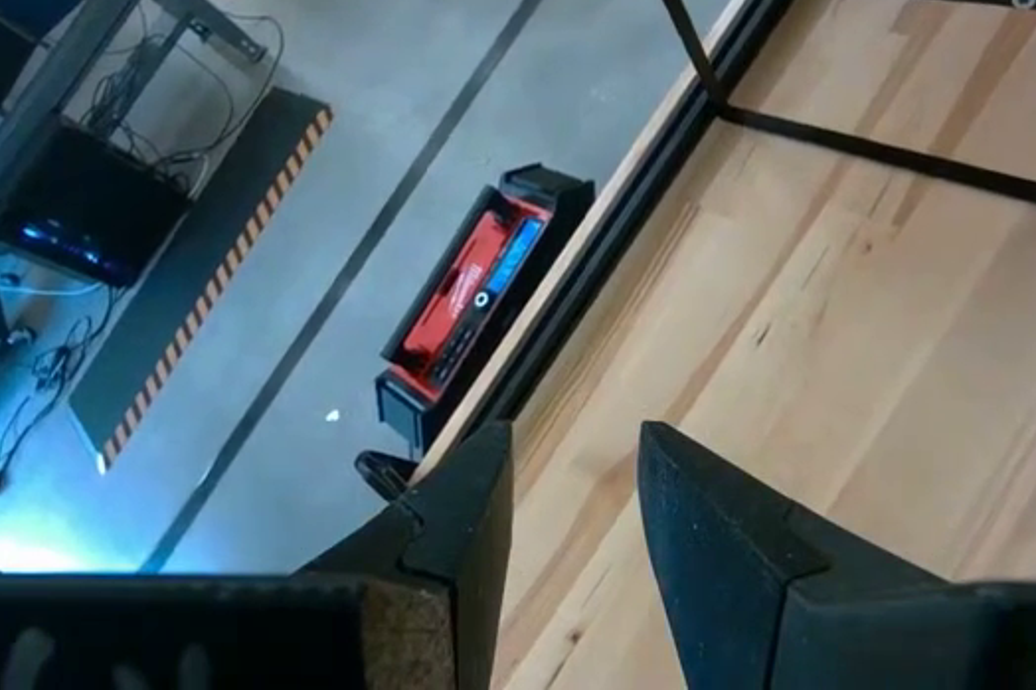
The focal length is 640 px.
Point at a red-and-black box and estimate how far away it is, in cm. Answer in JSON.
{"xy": [524, 216], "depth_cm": 109.6}
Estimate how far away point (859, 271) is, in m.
0.348
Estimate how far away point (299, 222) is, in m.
2.158
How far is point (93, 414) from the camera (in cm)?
239.6
